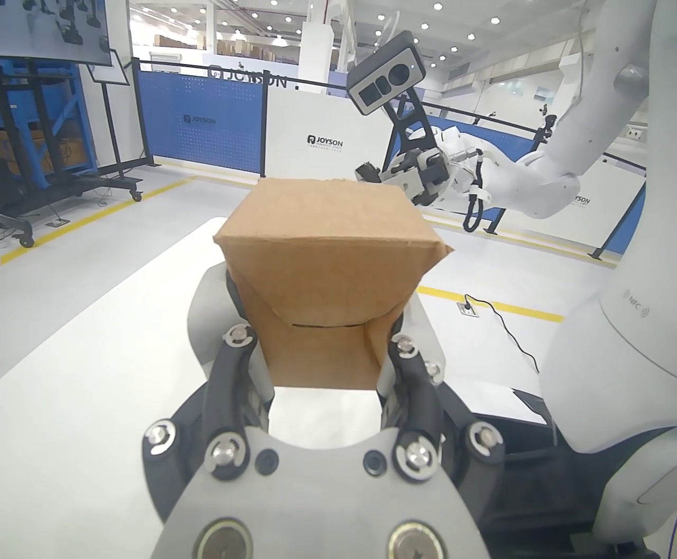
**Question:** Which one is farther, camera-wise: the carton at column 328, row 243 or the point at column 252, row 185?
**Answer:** the point at column 252, row 185

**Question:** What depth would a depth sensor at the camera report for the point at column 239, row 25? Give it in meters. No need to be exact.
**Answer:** 4.1m

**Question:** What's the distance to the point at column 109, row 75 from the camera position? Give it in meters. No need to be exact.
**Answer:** 2.0m

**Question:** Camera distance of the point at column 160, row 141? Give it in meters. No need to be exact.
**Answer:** 3.1m

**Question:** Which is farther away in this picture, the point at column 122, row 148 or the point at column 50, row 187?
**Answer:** the point at column 122, row 148

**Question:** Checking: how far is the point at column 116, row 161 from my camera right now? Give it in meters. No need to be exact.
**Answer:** 2.6m

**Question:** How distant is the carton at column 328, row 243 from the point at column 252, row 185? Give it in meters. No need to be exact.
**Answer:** 3.3m

